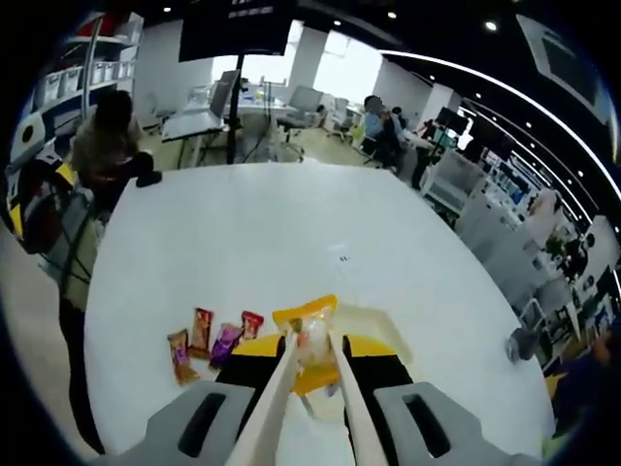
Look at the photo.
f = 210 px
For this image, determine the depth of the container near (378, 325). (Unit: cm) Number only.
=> 35
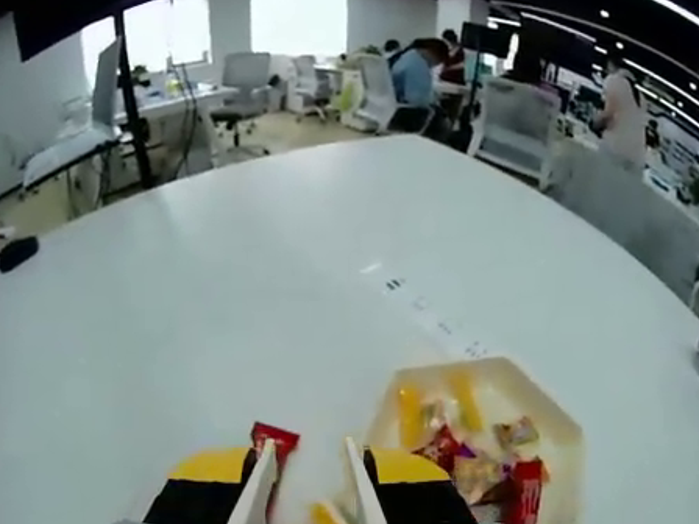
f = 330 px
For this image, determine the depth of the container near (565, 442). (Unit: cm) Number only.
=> 22
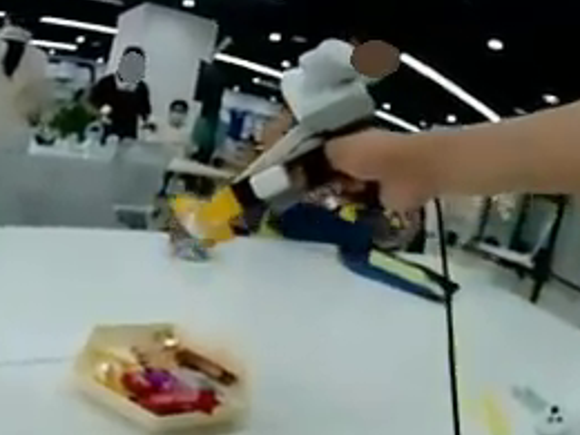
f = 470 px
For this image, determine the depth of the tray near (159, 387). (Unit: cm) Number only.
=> 46
